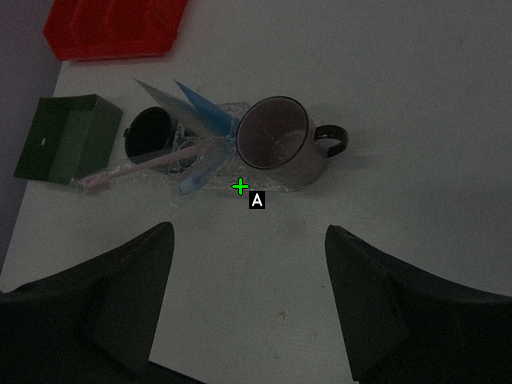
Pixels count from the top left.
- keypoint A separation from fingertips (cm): 30.8
